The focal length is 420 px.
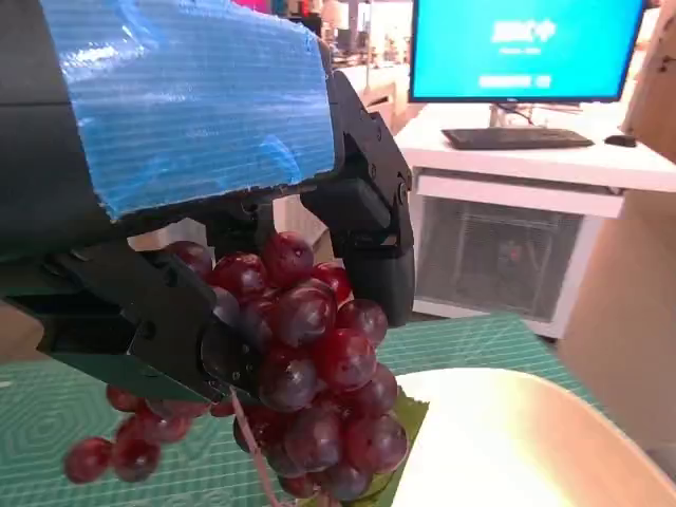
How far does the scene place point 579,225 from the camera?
1.415m

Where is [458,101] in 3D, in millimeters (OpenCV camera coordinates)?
(358, -452, 1207)

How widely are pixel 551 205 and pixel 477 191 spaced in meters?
0.195

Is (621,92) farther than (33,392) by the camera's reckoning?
Yes

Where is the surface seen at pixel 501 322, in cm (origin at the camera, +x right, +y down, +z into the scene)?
(19.9, 8.0, 49.9)

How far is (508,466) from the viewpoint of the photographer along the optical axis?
32.5cm

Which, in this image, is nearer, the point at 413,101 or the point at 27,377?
the point at 27,377

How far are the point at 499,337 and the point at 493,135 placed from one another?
2.978ft

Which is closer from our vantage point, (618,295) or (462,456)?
(462,456)

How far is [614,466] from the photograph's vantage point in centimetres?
28.2

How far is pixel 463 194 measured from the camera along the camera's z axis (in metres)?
1.183

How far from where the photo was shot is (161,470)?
0.320 m

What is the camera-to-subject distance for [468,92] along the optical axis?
1189 mm

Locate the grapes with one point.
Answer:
(301, 370)

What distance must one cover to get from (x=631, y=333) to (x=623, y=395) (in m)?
0.397

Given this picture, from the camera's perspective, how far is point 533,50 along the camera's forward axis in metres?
1.117

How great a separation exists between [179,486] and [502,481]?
24.6 cm

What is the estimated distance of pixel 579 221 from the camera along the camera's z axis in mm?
1411
